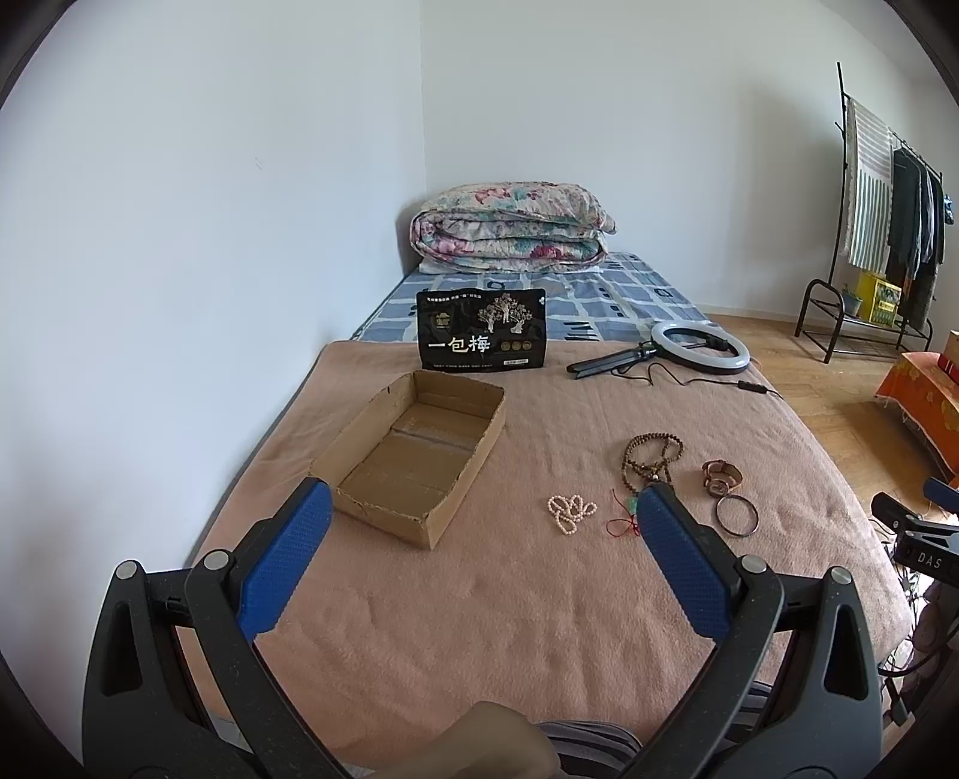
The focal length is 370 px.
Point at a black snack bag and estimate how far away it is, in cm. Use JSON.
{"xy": [481, 330], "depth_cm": 67.1}
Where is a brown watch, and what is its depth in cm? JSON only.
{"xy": [723, 477], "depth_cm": 42.9}
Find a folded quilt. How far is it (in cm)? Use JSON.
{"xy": [513, 228], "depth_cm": 124.5}
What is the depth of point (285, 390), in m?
0.623
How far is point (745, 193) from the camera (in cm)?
142.0
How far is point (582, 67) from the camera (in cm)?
122.2
